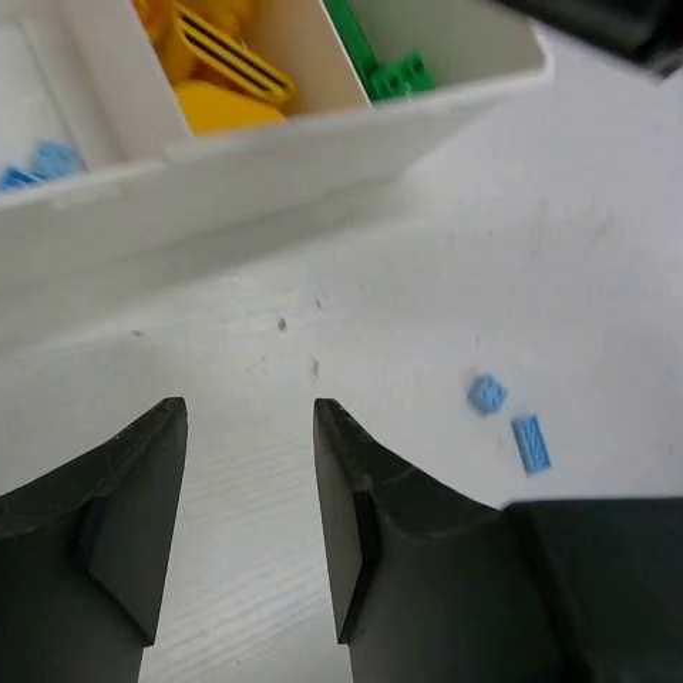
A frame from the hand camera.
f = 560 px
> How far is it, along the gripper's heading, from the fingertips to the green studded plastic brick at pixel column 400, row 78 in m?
~0.196 m
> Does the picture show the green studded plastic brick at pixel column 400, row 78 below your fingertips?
no
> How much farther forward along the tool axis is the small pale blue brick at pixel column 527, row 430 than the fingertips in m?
~0.081 m
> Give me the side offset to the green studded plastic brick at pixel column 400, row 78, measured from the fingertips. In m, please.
0.067 m to the right
